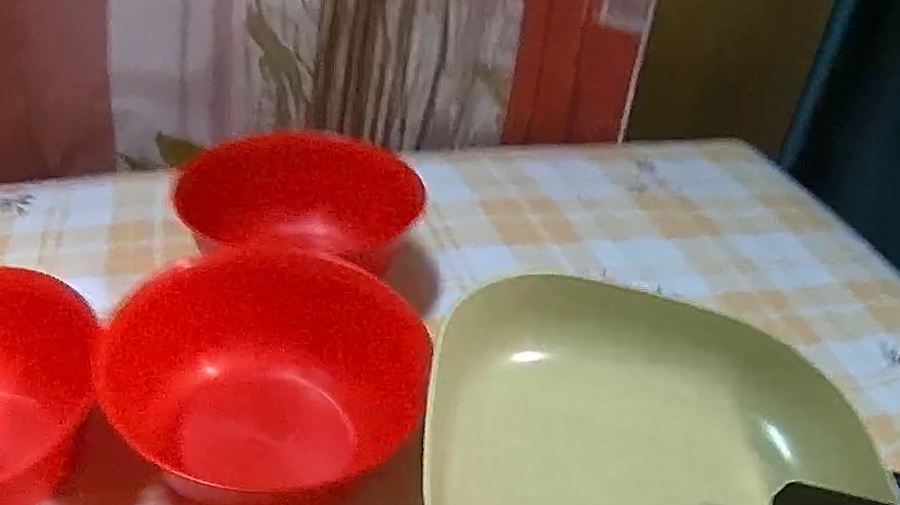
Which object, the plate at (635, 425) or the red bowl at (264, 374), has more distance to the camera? red bowl
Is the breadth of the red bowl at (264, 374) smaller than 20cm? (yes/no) Yes
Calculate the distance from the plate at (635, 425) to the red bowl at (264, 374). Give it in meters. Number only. 0.155
